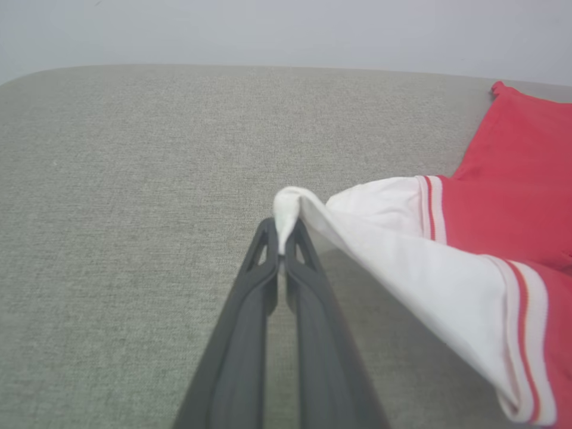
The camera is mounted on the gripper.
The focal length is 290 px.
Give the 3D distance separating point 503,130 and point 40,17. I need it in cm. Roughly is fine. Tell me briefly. About 75 centimetres.
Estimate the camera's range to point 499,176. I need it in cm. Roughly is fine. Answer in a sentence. The camera is 22 centimetres from point 499,176.
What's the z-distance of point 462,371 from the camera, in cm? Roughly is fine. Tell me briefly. 14 centimetres, roughly.
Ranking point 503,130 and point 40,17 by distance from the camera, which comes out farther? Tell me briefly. point 40,17
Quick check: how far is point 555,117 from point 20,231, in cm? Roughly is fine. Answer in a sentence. The distance is about 49 centimetres.
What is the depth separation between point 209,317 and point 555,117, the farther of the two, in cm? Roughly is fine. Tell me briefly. About 15 centimetres further away.
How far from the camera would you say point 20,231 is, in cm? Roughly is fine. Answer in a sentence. Its depth is about 18 centimetres.
